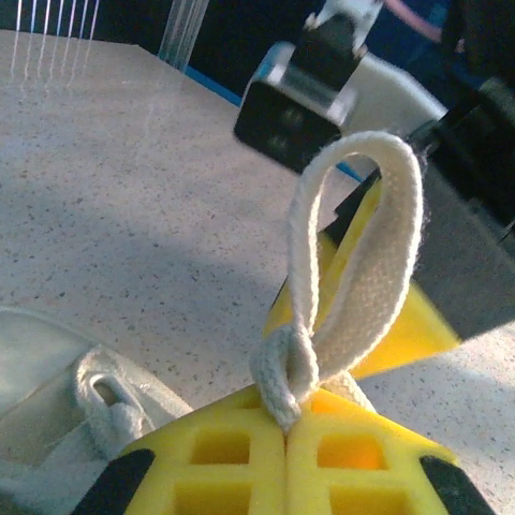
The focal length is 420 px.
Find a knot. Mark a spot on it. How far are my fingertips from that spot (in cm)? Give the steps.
Where the fingertips would meet: pixel (285, 410), depth ≈ 9.3 cm
Knot: pixel (283, 364), depth ≈ 7.7 cm
Forward = object depth − fingertip depth = 7.7 − 9.3 = -1.6 cm
Right of the fingertips ≈ -0.1 cm
Down from the fingertips ≈ -1.5 cm
Distance = √(forward² + right² + down²) = √((-1.6)² + (-0.1)² + (-1.5)²) = 2.2 cm
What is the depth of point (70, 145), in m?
0.34
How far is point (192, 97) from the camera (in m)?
0.58
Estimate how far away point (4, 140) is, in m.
0.30
